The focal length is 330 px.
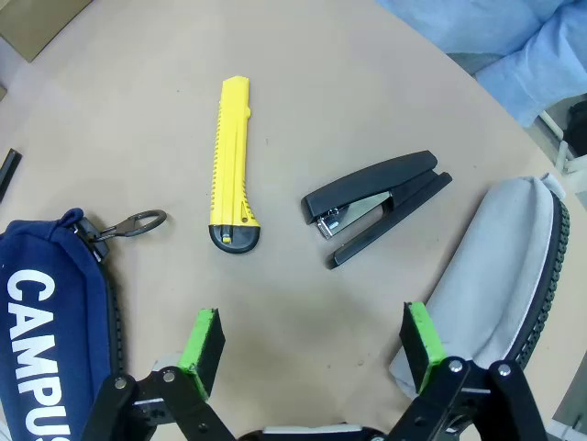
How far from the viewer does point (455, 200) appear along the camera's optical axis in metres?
0.278

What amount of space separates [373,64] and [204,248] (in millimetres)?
229

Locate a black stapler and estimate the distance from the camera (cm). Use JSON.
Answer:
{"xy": [375, 204], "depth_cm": 25.7}

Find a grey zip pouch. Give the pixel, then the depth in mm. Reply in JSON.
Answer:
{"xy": [501, 276], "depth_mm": 222}

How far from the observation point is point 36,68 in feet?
0.784

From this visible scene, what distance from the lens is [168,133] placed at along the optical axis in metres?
0.250

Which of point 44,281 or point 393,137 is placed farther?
point 393,137

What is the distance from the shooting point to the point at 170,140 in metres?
0.250

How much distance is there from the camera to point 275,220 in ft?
0.832

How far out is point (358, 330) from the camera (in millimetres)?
252

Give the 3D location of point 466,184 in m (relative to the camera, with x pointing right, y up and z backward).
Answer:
(0.164, 0.040, -0.282)

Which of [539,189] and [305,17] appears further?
[305,17]

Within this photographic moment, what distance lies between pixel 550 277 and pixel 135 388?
258 mm

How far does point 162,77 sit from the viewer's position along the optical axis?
0.837 ft

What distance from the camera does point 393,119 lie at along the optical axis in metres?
0.279

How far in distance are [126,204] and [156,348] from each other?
0.116m

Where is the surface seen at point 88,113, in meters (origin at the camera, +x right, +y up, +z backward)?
(-0.184, 0.101, -0.243)

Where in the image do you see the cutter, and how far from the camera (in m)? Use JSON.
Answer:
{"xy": [232, 165], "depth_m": 0.241}

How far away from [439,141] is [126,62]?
0.998 ft

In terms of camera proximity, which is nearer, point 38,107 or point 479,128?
point 38,107
